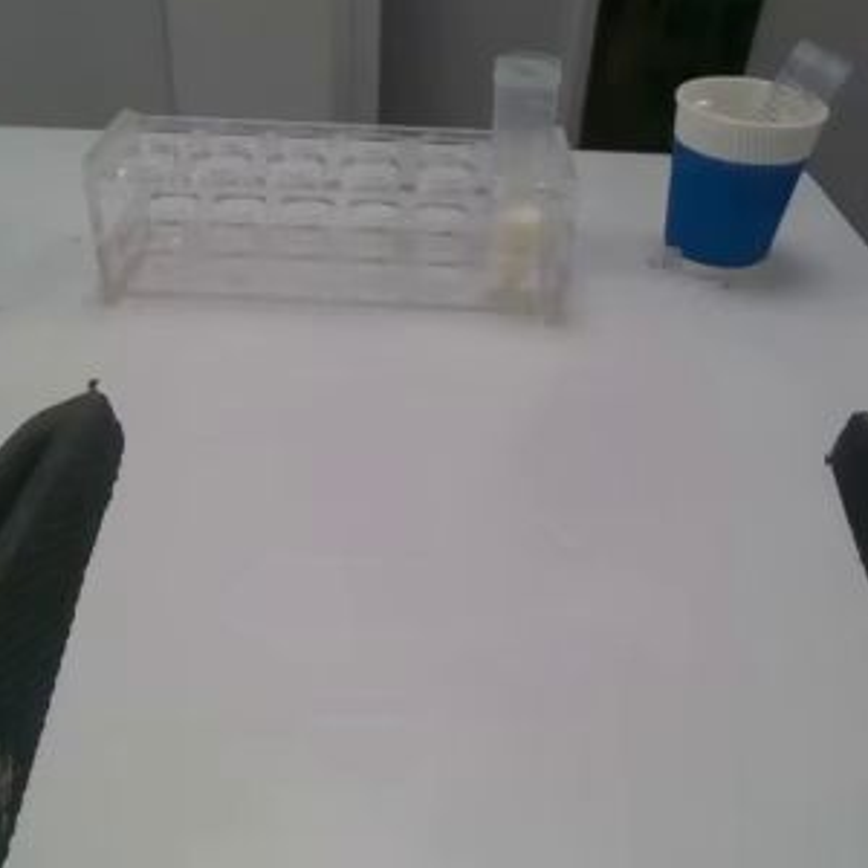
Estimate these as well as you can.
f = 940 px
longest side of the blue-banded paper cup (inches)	4.0
